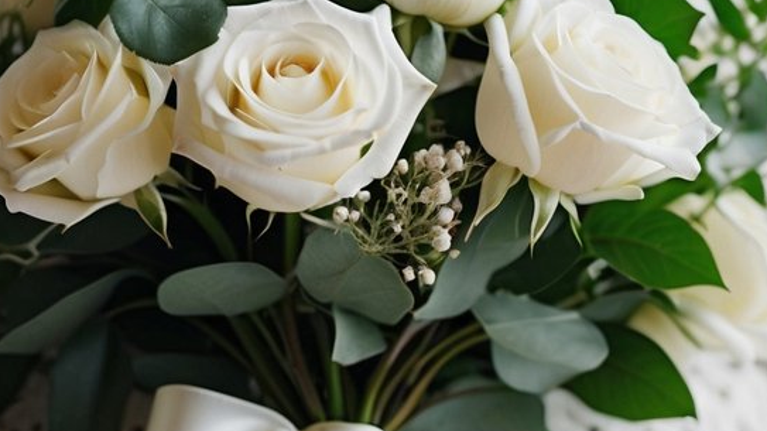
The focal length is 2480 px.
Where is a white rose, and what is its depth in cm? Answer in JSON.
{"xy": [297, 102], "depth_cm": 65.7}
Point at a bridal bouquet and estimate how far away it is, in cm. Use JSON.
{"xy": [332, 207], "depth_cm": 70.1}
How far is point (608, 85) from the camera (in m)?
0.67
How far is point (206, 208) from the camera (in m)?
0.73
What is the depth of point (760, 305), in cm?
78.8
